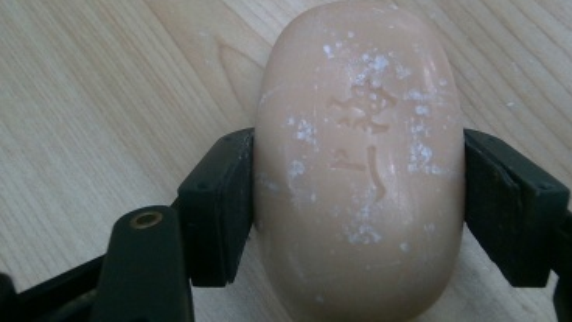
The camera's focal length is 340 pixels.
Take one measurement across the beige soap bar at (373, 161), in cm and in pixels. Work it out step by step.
Actual size ≈ 4.8 cm
Opposite edges: (255, 161), (463, 161)
Size in the image = 463 - 255 = 208 px
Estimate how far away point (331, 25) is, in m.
0.080
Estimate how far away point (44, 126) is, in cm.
11.1
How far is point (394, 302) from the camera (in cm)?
6.8
